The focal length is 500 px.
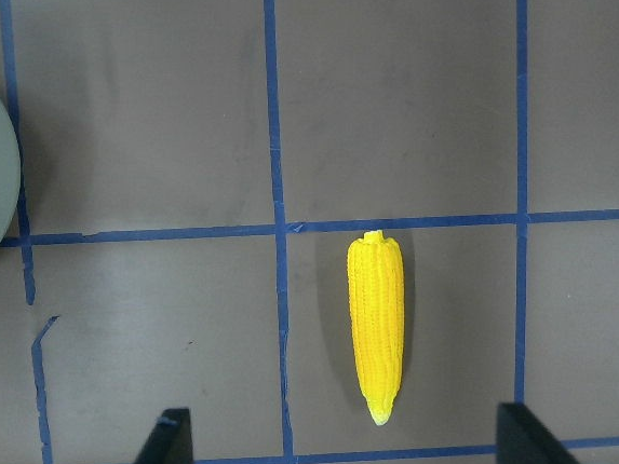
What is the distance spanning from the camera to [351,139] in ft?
1.563

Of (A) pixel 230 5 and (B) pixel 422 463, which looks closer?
(A) pixel 230 5

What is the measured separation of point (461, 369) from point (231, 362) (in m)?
0.231

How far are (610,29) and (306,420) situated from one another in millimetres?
477

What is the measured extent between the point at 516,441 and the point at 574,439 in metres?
0.472

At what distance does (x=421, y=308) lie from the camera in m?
0.497

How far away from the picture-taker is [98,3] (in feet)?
1.492

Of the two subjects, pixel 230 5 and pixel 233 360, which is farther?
pixel 233 360

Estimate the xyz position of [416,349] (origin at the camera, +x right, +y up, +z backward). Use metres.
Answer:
(0.107, -0.117, -0.501)

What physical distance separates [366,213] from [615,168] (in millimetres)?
244

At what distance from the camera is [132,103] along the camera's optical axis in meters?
0.465

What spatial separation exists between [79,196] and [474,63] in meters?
0.393

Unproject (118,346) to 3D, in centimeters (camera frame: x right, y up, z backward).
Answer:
(-18.8, -11.3, -48.9)

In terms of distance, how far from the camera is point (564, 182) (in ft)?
1.601

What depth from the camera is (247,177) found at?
477mm

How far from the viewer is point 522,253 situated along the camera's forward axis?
0.494 meters

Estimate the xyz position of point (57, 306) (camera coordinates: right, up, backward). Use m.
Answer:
(-0.245, -0.073, -0.483)

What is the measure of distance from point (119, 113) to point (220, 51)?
111 millimetres

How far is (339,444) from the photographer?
1.668 feet

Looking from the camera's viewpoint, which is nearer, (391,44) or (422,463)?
(391,44)

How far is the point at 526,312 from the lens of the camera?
501mm
